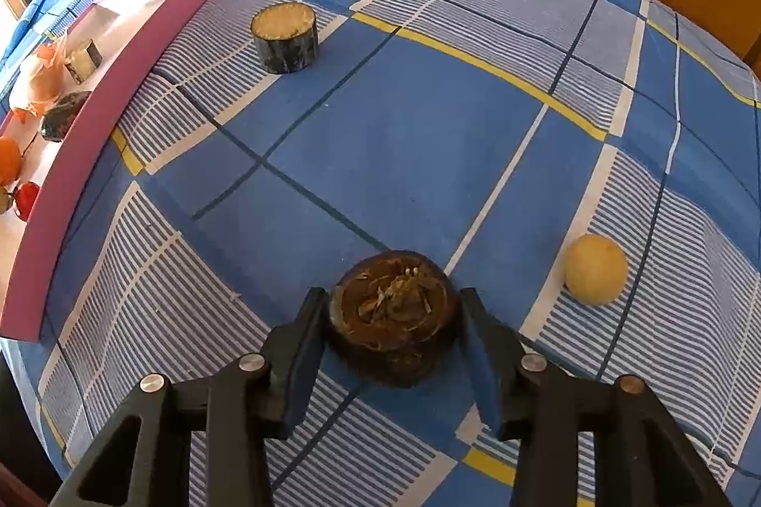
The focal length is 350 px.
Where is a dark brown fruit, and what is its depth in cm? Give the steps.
Location: (393, 307)
Edge pixels: (343, 276), (441, 354)
Size in the image = sqrt((441 - 343)^2 + (354 - 276)^2) = 125 px
Real size ≈ 3.9 cm
Distance from the camera = focal length * real size / size in the image = 350 * 3.9 / 125 = 10.9 cm
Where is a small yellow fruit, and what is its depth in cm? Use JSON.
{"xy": [593, 259], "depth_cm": 10.8}
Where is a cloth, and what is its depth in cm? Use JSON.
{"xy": [493, 102], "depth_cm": 15.9}
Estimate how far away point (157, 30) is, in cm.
17.5
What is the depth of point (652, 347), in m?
0.106
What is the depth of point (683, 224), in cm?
12.6
